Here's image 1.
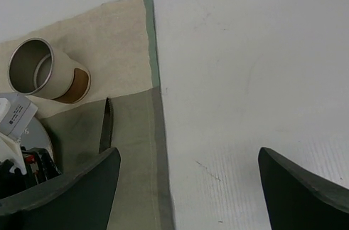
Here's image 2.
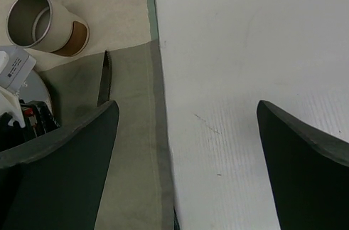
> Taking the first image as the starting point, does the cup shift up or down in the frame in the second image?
up
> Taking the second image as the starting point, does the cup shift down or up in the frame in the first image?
down
